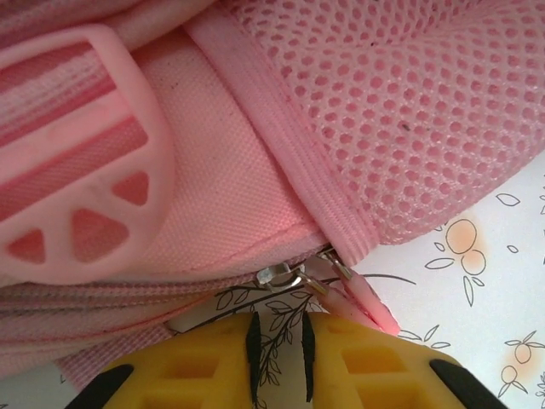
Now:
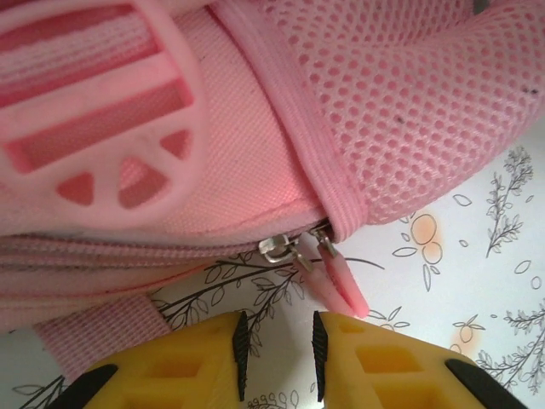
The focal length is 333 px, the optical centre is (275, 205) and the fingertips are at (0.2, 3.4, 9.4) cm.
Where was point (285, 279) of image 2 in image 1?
[302, 301]
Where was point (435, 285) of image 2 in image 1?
[479, 298]
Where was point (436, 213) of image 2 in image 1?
[475, 217]
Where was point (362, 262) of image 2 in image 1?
[389, 277]
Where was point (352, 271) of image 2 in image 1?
[375, 289]
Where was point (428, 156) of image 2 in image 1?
[444, 165]
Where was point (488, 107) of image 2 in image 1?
[518, 99]
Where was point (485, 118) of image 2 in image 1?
[516, 113]
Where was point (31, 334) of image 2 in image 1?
[53, 367]
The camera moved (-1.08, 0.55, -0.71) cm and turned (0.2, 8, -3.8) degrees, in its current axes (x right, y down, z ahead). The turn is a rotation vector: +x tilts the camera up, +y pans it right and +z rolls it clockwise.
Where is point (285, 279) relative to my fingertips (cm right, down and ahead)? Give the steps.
Match in image 1: (302, 301)
Lens distortion: small
Corrected for the turn = (302, 301) rotated by (-0.2, -8, 3.8) degrees = (249, 302)
Shift in x = 249 - 285 = -36 px
Pixels from centre = 249 - 275 = -26 px
Depth = (focal length * move right - pixels from centre * move ahead) / shift = (333 * (-1.08) - (-26) * (-0.71)) / (-36) = (-359.64 - 18.46) / (-36) = -378.1 / (-36) = 10.5 cm
Right of the camera = (x - centre x) * depth / focal length = (285 - 275) * 10.5 / 333 = 0.3 cm
Down from the camera = (y - centre y) * depth / focal length = (279 - 205) * 10.5 / 333 = 2.3 cm
Offset = (right, down, depth) - fingertips = (0.3, 2.3, 10.5) - (0.2, 3.4, 9.4) = (0.1, -1.1, 1.1) cm
Would closing now pinch that exact spot? maybe
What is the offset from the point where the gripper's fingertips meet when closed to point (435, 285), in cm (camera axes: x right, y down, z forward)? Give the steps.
Match in image 1: (479, 298)
Lens distortion: small
Corrected for the turn = (479, 298) rotated by (-0.2, -8, 3.8) degrees = (414, 304)
Shift in x = 414 - 435 = -21 px
Pixels from centre = 414 - 275 = 139 px
Depth = (focal length * move right - pixels from centre * move ahead) / shift = (333 * (-1.08) - 139 * (-0.71)) / (-21) = (-359.64 - (-98.69)) / (-21) = -260.95 / (-21) = 12.4 cm
Right of the camera = (x - centre x) * depth / focal length = (435 - 275) * 12.4 / 333 = 6.0 cm
Down from the camera = (y - centre y) * depth / focal length = (285 - 205) * 12.4 / 333 = 3.0 cm
Offset = (right, down, depth) - fingertips = (6.0, 3.0, 12.4) - (0.2, 3.4, 9.4) = (5.8, -0.4, 3.0) cm
Would closing now pinch that exact spot? no
